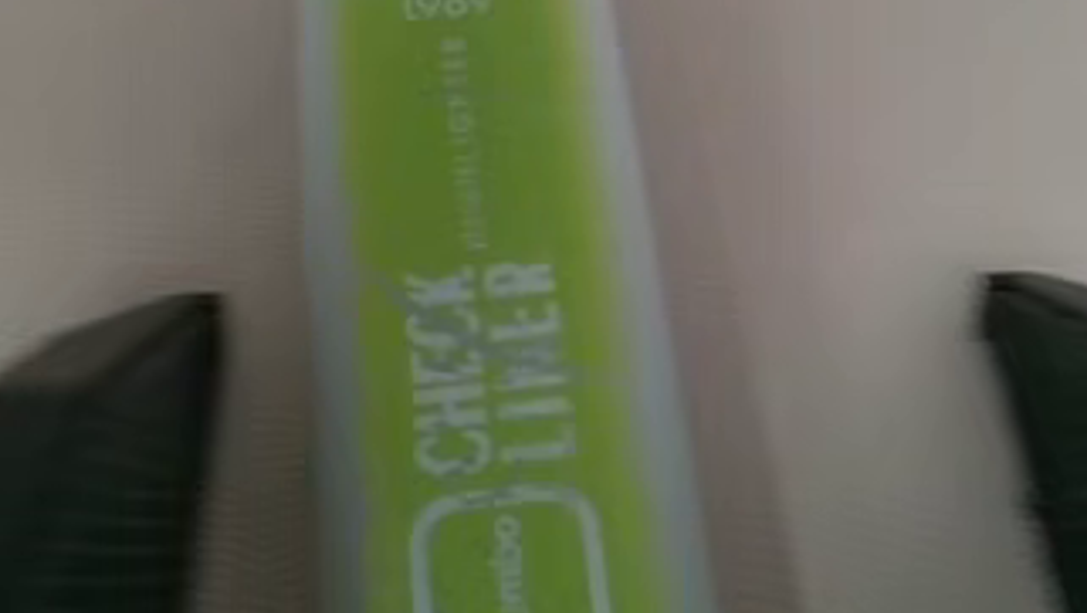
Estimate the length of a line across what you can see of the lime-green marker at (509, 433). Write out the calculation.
Actual size ≈ 2.3 cm
Edges: (323, 440), (681, 427)
Apparent size = √((681 - 323)² + (440 - 427)²) = 358 px
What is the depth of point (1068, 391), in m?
0.083
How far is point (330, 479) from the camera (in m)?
0.083
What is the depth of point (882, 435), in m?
0.099
